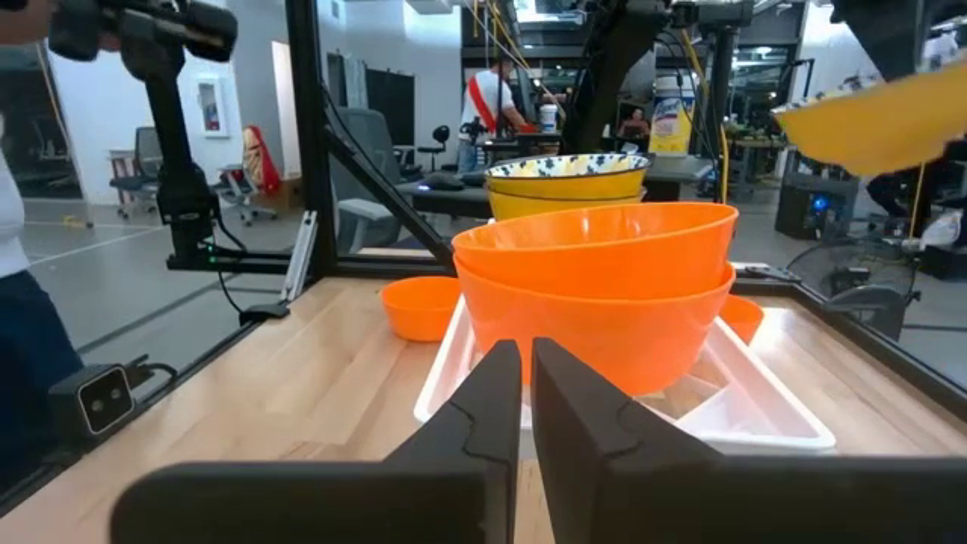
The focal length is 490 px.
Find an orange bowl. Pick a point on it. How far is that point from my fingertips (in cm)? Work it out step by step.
Where the fingertips would meet: at (526, 358), depth ~ 10.9 cm
Orange bowl: at (636, 339), depth ~ 16.4 cm
Ahead = object depth - fingertip depth = 16.4 - 10.9 = 5.5 cm
Right of the fingertips ~ 4.2 cm
Down from the fingertips ~ 0.3 cm
Distance = sqrt(ahead**2 + right**2 + down**2) = sqrt(5.5**2 + 4.2**2 + 0.3**2) = 6.9 cm
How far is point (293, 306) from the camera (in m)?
0.680
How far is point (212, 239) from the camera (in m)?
0.845
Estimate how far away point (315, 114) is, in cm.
72.5
